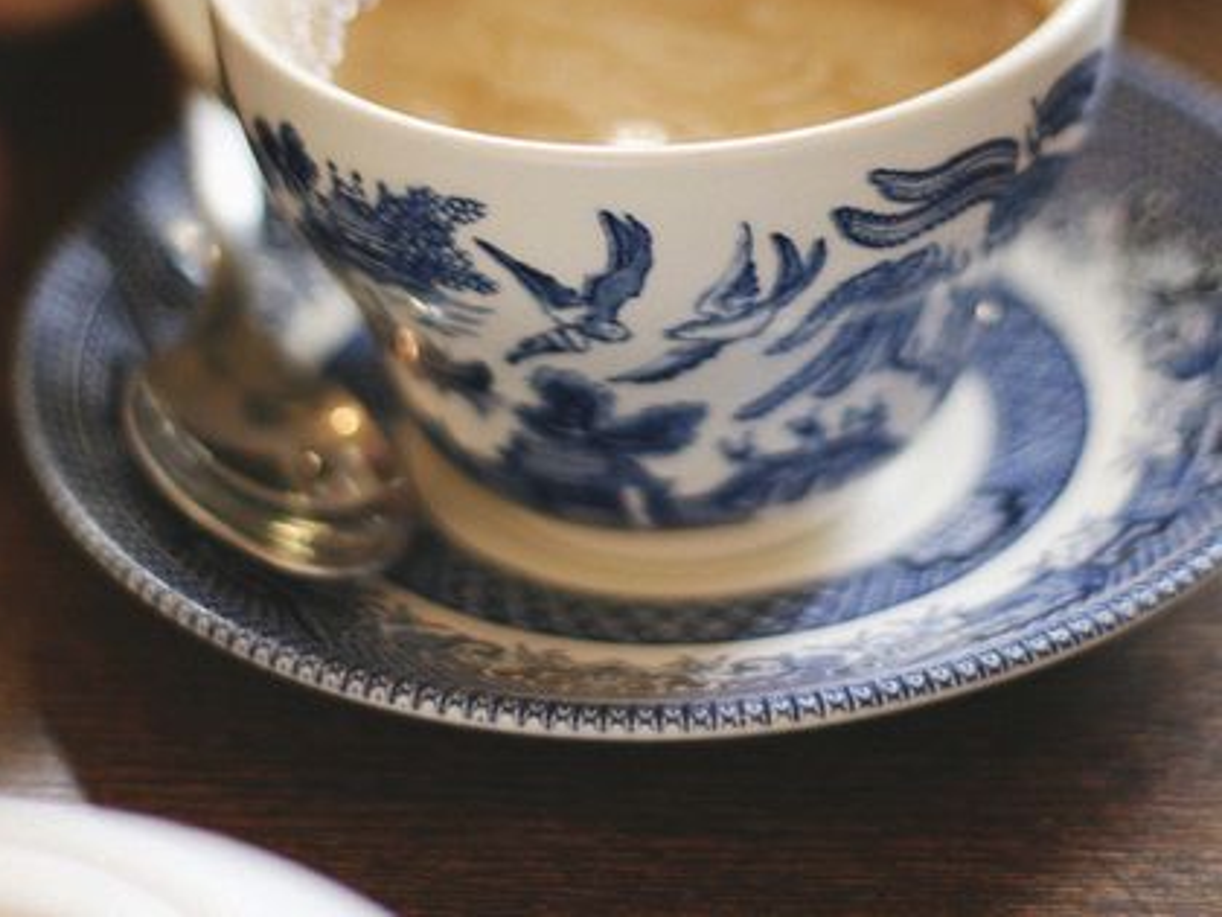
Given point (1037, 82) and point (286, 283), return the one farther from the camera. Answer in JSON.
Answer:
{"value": "point (286, 283)"}
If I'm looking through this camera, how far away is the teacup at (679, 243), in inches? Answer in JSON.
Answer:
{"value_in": 11.2}
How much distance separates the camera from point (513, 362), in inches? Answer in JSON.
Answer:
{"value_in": 11.7}
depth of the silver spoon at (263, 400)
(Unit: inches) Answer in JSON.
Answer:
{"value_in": 12.8}
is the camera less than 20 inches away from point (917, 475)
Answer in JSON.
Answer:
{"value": true}
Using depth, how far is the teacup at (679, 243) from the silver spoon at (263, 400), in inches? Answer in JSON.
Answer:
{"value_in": 2.3}
